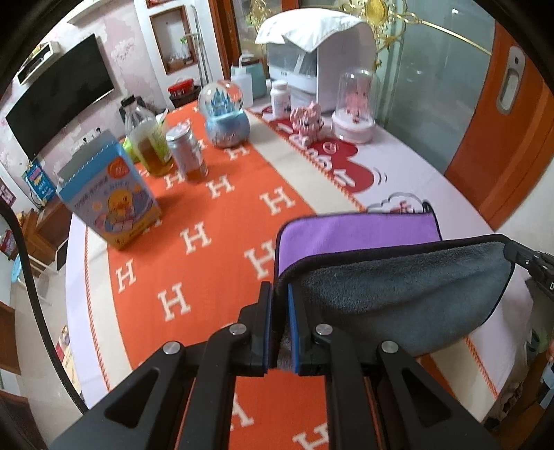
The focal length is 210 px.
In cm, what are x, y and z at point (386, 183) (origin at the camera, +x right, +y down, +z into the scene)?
(21.2, -9.7, 36.2)

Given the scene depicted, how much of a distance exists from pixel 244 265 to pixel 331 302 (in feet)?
0.614

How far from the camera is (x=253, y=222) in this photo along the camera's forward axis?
0.335m

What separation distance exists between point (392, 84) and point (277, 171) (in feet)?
1.738

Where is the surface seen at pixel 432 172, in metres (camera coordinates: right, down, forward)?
(0.359, -0.142, 0.378)

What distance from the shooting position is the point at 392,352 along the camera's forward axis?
5.9 centimetres

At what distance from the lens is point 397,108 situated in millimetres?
526

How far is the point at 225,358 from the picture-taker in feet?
0.201

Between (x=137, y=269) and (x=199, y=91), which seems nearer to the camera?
(x=137, y=269)

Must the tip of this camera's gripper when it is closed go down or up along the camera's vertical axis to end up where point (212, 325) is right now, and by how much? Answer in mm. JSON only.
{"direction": "down", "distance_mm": 85}

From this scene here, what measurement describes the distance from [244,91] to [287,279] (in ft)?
1.996

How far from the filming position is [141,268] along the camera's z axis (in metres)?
0.305

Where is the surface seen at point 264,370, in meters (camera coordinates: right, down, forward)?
(-0.004, 0.047, 0.064)

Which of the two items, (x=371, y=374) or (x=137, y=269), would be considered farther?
(x=137, y=269)

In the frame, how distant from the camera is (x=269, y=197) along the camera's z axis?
14.16 inches

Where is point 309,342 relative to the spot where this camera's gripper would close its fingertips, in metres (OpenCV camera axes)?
(0.013, 0.006, -0.058)

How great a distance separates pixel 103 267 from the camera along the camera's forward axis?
31.0 centimetres

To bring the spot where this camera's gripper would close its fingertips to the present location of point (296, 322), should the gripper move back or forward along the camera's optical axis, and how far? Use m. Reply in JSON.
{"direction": "back", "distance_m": 0.048}

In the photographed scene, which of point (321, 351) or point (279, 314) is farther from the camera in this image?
point (279, 314)

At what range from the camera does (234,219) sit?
1.120 feet

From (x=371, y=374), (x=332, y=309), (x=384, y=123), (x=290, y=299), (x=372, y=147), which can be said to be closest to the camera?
(x=371, y=374)

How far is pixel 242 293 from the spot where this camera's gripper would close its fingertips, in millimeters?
159

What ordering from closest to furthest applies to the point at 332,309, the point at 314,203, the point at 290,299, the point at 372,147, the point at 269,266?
the point at 290,299 → the point at 332,309 → the point at 269,266 → the point at 314,203 → the point at 372,147

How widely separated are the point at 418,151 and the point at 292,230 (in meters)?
0.501

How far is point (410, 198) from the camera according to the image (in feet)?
1.121

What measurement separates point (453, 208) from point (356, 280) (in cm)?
37.7

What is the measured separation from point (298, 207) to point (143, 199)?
10.45 inches
